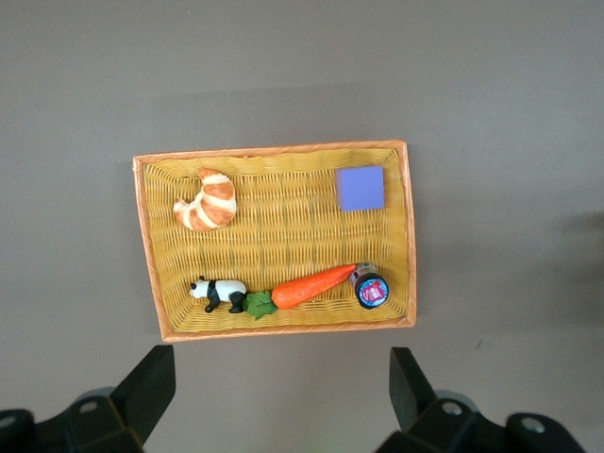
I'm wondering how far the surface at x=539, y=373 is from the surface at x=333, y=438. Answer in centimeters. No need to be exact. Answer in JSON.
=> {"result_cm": 39}
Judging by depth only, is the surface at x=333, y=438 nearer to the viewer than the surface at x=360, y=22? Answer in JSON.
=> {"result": false}
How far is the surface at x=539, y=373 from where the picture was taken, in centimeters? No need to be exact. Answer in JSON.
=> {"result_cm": 65}
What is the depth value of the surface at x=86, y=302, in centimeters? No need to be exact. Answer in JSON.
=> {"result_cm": 61}
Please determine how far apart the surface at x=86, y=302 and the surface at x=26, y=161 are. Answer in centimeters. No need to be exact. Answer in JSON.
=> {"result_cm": 25}
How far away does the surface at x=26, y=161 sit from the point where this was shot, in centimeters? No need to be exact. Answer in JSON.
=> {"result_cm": 58}
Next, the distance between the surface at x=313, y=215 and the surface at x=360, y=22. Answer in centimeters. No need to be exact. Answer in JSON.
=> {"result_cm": 31}
